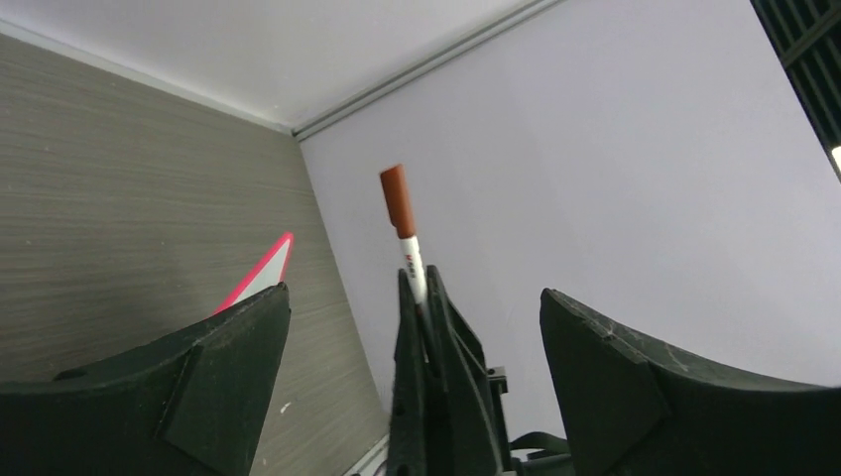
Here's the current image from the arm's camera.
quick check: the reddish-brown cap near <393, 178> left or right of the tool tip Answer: left
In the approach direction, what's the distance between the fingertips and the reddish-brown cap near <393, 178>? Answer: about 8.8 cm
